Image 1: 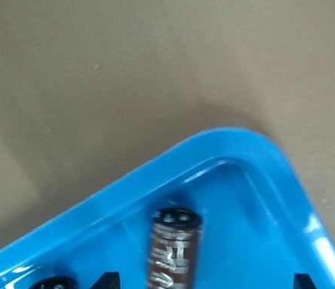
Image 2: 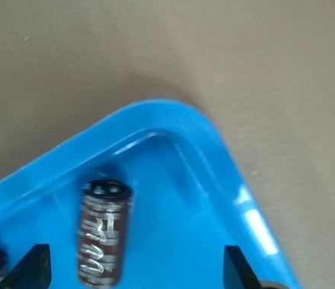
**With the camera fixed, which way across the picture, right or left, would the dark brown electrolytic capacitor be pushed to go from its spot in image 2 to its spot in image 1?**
Right.

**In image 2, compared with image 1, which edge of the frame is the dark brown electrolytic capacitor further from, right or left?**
Right.

